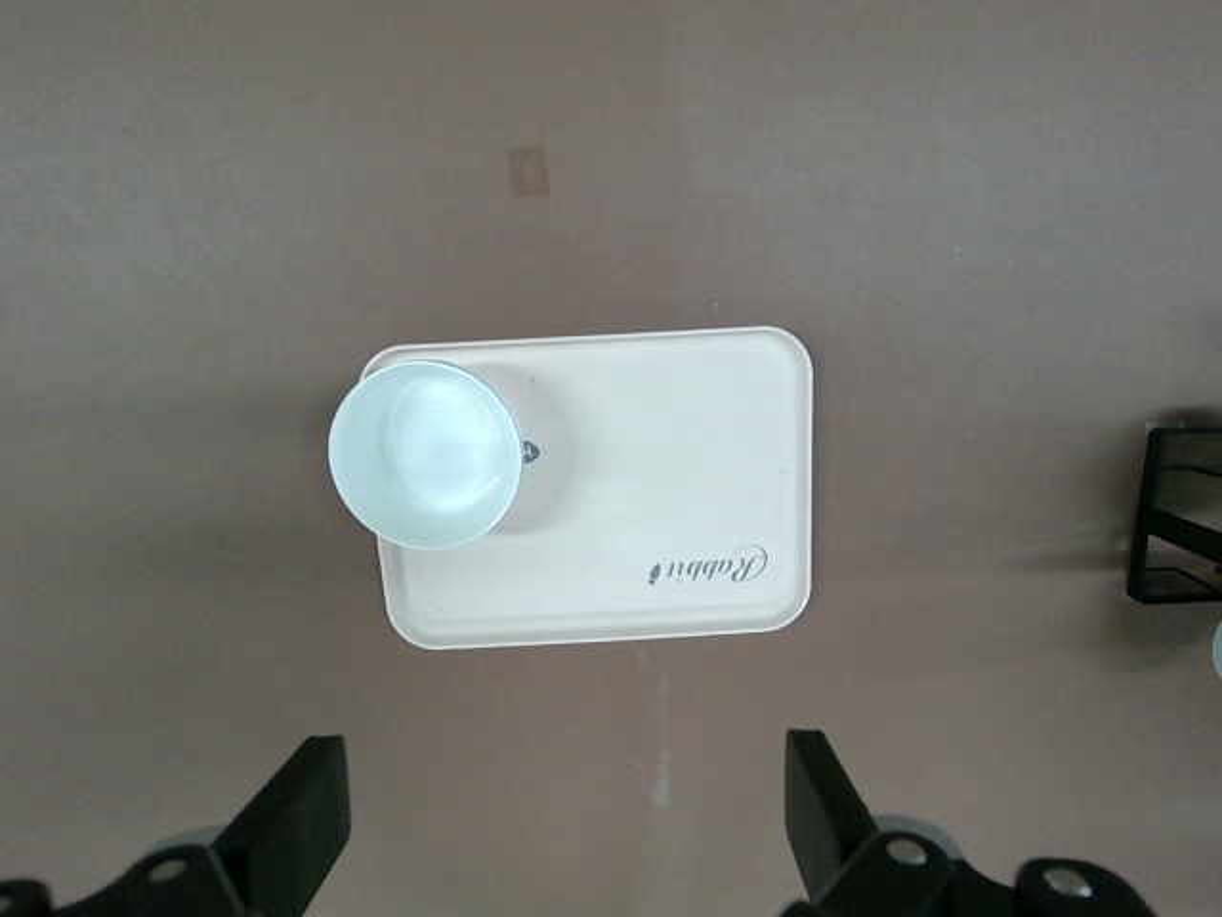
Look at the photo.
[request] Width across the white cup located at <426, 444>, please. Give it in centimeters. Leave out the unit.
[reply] 11.7
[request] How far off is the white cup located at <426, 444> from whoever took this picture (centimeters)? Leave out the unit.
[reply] 49.5
